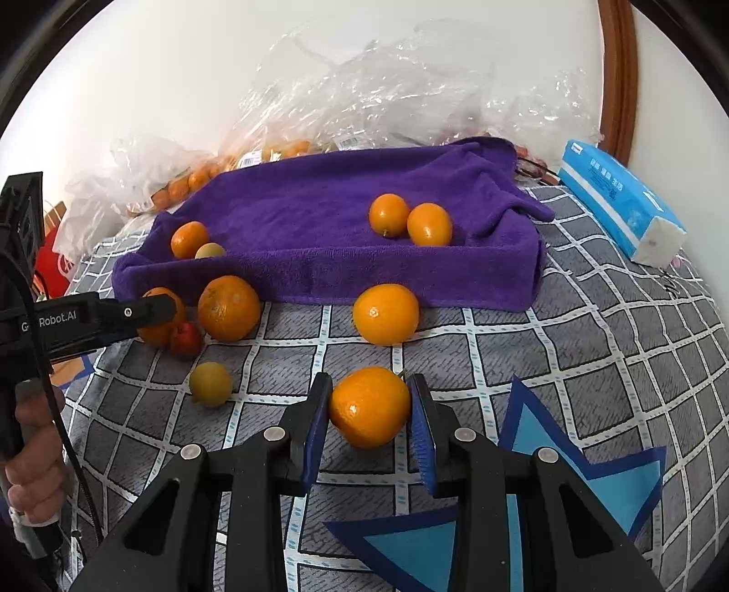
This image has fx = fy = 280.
1. If I'm looking through this camera, how far away is the small red fruit at pixel (x=186, y=342)? Reply in plain English.
From the viewpoint of this photo, the small red fruit at pixel (x=186, y=342) is 14.9 centimetres away.
2. How wide is the orange at pixel (x=386, y=313) from the gripper's point of view? Reply in plain English.
For the orange at pixel (x=386, y=313), the width is 3.4 centimetres.
3. Estimate how far the orange at pixel (x=386, y=313) lies from the small red fruit at pixel (x=186, y=342) in the physical scene. Reply in plain English.
A string stretched from the small red fruit at pixel (x=186, y=342) to the orange at pixel (x=386, y=313) would measure 12.6 centimetres.
